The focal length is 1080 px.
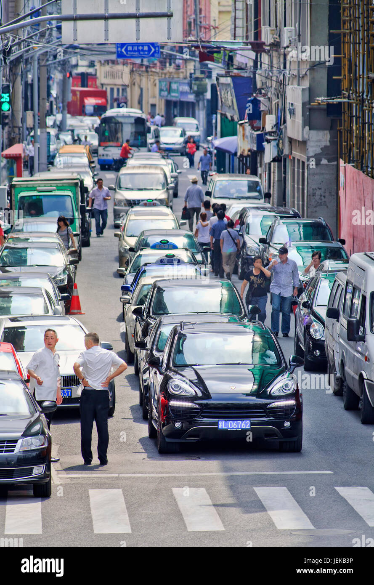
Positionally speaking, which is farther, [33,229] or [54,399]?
[33,229]

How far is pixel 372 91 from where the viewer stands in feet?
92.9

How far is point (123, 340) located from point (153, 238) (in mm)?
5868

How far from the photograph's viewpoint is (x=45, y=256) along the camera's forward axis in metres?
23.7

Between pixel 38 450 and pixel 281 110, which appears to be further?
pixel 281 110

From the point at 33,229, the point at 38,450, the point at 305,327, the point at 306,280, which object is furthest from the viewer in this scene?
the point at 33,229

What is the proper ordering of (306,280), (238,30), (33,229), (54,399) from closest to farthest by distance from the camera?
(54,399) < (306,280) < (33,229) < (238,30)

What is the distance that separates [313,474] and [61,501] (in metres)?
2.72

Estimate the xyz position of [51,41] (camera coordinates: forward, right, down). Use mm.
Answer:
(60781, -7574, -14099)

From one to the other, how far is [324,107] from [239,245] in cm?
1055

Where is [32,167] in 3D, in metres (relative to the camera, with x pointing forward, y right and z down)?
(56.59, -8.06, -6.54)

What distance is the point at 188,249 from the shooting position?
75.9 ft

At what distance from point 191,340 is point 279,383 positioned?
4.47ft

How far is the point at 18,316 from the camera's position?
55.1 ft

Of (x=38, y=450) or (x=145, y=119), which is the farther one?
(x=145, y=119)

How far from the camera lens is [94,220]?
1842 inches

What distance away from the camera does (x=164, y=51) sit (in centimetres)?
4516

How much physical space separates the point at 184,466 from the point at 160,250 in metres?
11.7

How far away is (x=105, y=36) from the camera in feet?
68.8

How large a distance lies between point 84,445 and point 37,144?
38.8 meters

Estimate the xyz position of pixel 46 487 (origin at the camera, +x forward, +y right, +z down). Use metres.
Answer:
(10.65, -1.38, 1.91)

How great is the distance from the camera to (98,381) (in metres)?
12.0
